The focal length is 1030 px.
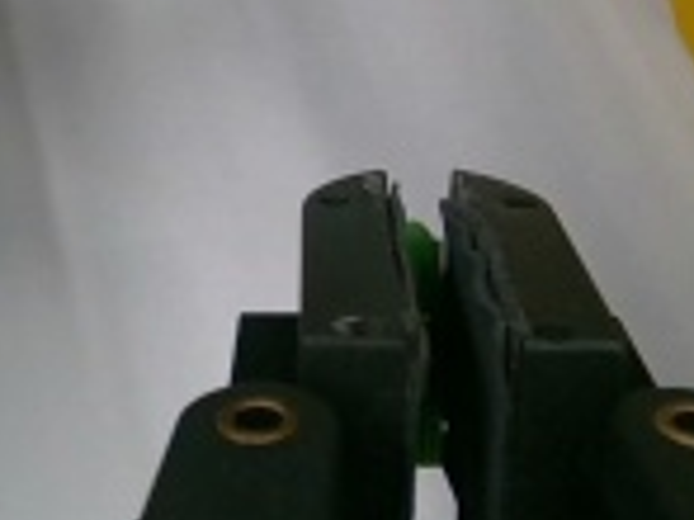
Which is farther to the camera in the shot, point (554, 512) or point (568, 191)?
point (568, 191)

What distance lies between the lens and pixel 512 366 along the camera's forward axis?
77 mm

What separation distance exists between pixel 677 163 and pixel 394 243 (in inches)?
8.49

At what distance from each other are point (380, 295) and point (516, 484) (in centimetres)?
1.7

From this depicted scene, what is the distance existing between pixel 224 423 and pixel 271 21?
256 mm

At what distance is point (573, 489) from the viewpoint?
7.8 centimetres

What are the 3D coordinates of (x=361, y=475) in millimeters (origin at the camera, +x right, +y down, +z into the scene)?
(1, 16, 76)

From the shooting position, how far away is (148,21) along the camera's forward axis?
31.4 cm

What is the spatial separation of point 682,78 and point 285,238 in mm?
123

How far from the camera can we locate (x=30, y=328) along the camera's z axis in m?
0.28

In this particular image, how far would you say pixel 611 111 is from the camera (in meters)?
0.29

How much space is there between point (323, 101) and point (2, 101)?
98 millimetres

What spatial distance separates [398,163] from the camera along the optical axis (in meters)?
0.29

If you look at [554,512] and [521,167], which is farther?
[521,167]

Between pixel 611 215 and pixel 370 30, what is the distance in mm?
90

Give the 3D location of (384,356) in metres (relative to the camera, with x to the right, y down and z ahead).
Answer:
(0.003, 0.007, 0.075)

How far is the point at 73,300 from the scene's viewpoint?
28.2 cm

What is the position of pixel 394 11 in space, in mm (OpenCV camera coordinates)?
(14, -76, 310)

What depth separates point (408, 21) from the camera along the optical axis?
0.31 meters

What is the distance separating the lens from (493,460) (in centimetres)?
7.9
